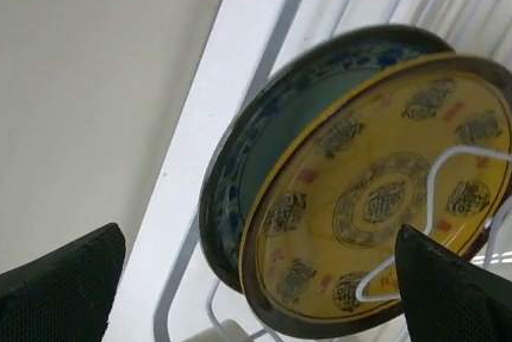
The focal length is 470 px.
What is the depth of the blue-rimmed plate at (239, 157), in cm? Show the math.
True span ≈ 11.6 cm
Edge pixels: (201, 241), (389, 24)
Span in the image = √((389 - 201)² + (241 - 24)²) = 287 px
Depth = focal length · true span / span in the image = 470 · 11.6 / 287 = 19.0 cm
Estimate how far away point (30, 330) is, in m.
0.092
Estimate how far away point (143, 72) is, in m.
0.418
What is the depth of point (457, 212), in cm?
24.6
